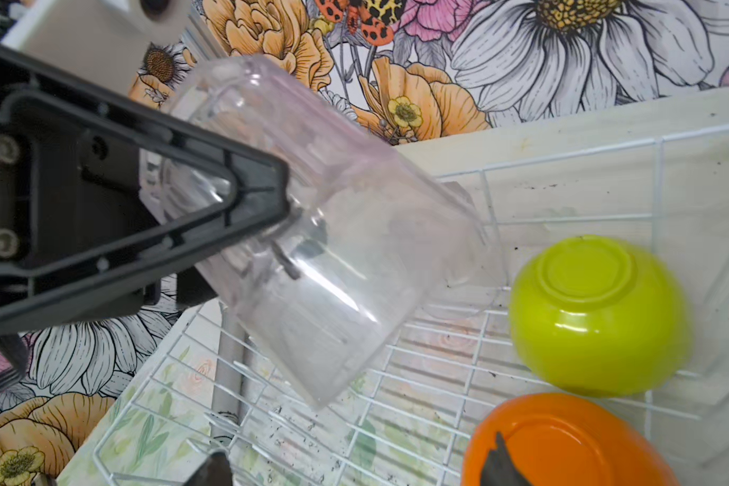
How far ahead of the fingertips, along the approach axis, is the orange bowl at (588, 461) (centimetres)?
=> 5.1
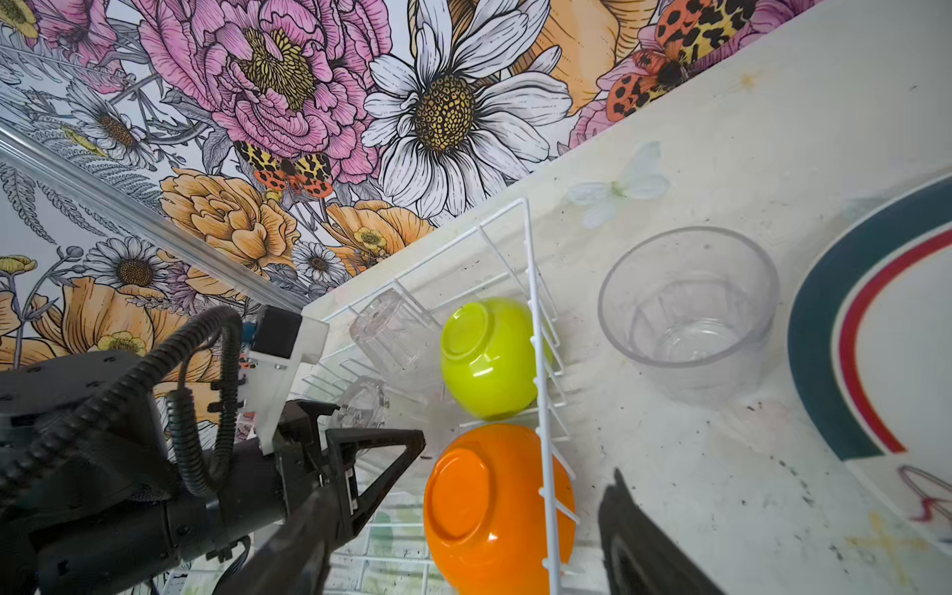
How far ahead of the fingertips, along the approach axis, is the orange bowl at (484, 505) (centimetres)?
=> 7.2
